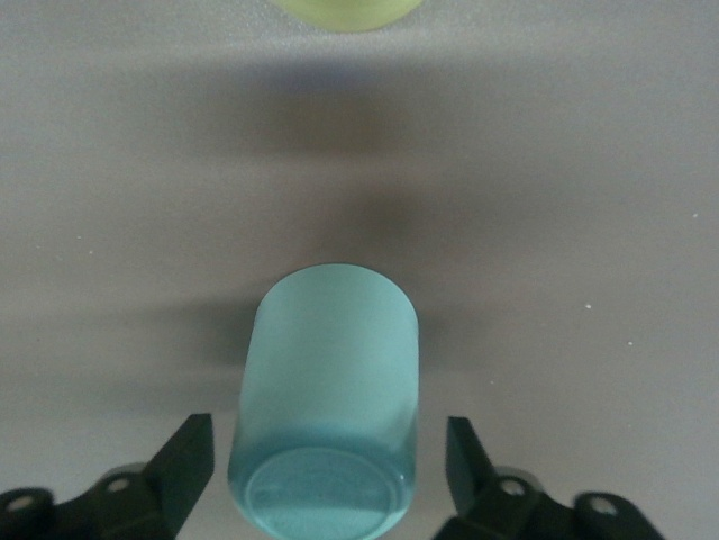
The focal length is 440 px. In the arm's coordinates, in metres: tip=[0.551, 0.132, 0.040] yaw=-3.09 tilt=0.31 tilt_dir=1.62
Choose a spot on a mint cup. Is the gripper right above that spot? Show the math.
Mint cup: pixel (327, 411)
Spot straight below the gripper: (333, 430)
Offset right in the picture: about 0.001 m
Offset up in the picture: about 0.037 m
Picture right, in the arm's axes = (cos(yaw), sin(yaw)) = (cos(-3.09), sin(-3.09)) = (-0.999, -0.052)
Picture up, in the arm's axes = (-sin(yaw), cos(yaw)) = (0.052, -0.999)
Move = offset right * picture right + offset up * picture up = 0.001 * (-0.999, -0.052) + 0.037 * (0.052, -0.999) = (0.001, -0.037) m
New position = tip + move = (0.551, 0.132) + (0.001, -0.037) = (0.552, 0.095) m
Length of the move = sqrt(0.001^2 + (-0.037)^2) = 0.037 m
Lined up (within 0.02 m)? 0.037 >= 0.02, so no
